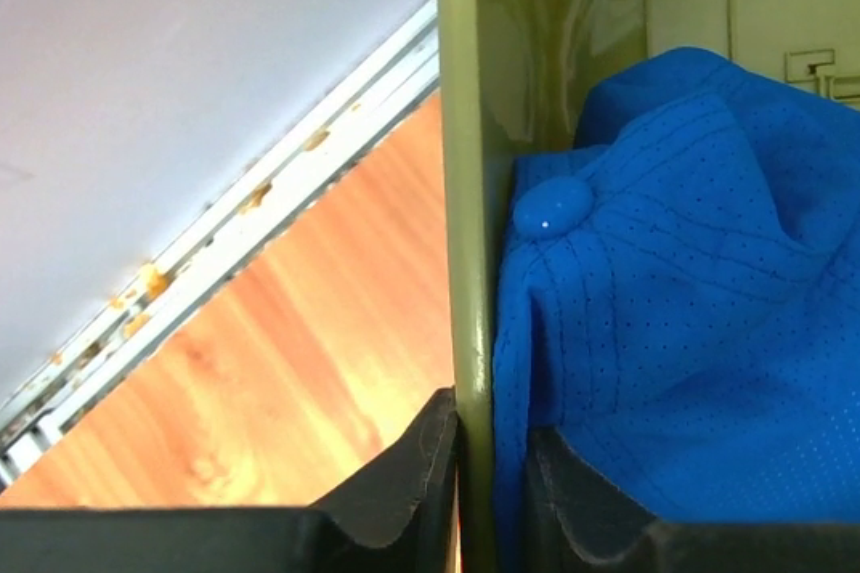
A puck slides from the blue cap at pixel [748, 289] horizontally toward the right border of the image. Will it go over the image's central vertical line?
no
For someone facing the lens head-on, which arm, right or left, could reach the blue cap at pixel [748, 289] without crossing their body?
left
